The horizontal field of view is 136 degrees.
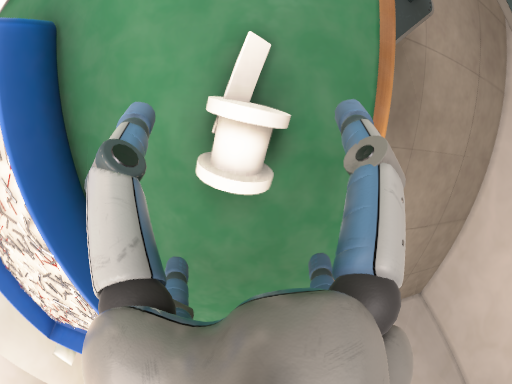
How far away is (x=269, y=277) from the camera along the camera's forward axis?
30.6 centimetres

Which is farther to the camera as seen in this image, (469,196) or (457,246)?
(457,246)

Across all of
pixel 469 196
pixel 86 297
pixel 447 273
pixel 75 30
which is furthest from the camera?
pixel 447 273

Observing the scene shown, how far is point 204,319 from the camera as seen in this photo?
14.56 inches

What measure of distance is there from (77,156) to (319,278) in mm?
290

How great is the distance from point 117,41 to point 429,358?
2.74 meters

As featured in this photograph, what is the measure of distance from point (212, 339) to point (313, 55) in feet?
0.69

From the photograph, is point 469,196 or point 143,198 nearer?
point 143,198

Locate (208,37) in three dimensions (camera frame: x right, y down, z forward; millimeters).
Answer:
(-42, -136, 154)

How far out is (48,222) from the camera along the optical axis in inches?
5.94

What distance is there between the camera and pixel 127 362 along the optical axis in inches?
1.02

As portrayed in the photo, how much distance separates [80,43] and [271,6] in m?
0.20

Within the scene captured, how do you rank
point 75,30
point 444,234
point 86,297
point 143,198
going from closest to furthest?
point 143,198, point 75,30, point 86,297, point 444,234

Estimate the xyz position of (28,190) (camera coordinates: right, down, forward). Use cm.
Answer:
(-21.7, -0.1, 12.4)

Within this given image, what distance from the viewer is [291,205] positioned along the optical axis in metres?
0.24

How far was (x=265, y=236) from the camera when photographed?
0.27m

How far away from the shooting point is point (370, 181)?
65 millimetres

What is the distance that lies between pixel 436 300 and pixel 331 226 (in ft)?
8.48

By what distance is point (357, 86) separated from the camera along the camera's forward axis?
0.590 ft

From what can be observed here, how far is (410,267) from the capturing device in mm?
1558

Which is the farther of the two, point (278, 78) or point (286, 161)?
point (286, 161)

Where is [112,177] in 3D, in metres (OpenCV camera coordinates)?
(-0.047, -0.005, 0.061)

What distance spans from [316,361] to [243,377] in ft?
0.03
